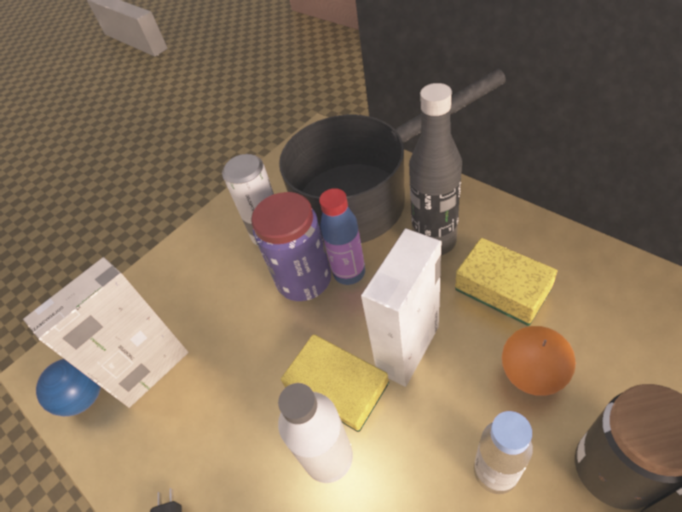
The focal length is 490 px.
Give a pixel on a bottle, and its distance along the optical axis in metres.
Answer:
(341, 238), 0.571 metres

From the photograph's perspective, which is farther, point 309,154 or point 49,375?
point 309,154

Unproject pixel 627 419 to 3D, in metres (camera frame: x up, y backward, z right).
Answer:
(-0.126, -0.378, 0.220)

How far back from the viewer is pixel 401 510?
47.5cm

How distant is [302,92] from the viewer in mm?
2194

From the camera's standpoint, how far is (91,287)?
47.7 cm

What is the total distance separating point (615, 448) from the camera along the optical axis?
0.384 meters

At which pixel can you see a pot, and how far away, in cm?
(361, 161), 77.3 cm

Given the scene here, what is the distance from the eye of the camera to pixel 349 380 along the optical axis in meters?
0.538

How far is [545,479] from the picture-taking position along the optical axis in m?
0.474

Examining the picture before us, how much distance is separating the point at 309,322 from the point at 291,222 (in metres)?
0.142

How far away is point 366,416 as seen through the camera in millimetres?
523

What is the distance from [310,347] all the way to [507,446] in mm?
253

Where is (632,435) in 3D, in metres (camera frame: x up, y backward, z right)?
(-0.136, -0.371, 0.221)

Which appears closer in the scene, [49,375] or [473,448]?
[473,448]

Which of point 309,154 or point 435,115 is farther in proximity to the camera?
point 309,154

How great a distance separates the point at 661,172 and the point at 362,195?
431 millimetres

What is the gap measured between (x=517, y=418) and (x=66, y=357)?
421 millimetres

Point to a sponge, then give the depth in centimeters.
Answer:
(505, 281), 56.8 centimeters

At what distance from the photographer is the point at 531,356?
48.5cm
